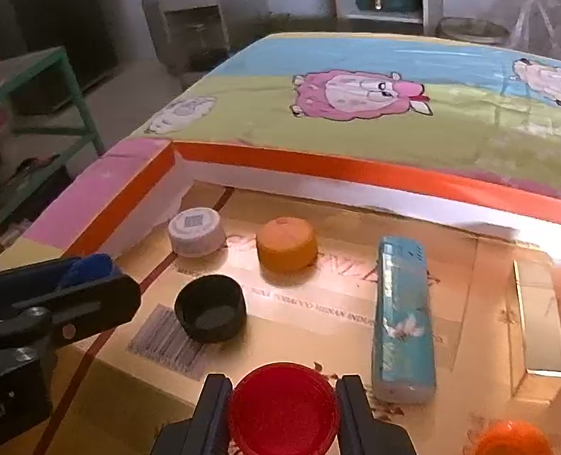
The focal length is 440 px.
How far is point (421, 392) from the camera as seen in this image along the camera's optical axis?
0.14 meters

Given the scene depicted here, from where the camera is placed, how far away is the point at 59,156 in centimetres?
148.3

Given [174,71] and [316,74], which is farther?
[174,71]

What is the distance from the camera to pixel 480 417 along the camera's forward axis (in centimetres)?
13.7

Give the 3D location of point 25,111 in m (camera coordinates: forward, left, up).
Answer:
(2.241, 1.511, 0.728)

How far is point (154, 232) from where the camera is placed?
0.816 feet

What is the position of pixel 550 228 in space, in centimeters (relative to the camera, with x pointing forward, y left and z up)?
(18.5, -13.1, 0.3)

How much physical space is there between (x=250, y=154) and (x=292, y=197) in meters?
0.04

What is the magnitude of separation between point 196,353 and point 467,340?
0.11 m

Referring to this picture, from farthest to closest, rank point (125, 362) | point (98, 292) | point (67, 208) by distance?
point (67, 208), point (125, 362), point (98, 292)

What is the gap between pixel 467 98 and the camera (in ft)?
1.07

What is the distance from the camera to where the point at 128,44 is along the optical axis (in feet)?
8.34

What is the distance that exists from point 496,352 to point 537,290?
0.101 ft

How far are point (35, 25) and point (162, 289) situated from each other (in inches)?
99.45

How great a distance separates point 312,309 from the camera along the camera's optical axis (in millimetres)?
188

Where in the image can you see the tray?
(427, 179)

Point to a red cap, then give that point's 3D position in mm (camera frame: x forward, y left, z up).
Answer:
(284, 414), at (109, -1, -49)

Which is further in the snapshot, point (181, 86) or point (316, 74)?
point (181, 86)

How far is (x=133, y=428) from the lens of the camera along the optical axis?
0.15 m
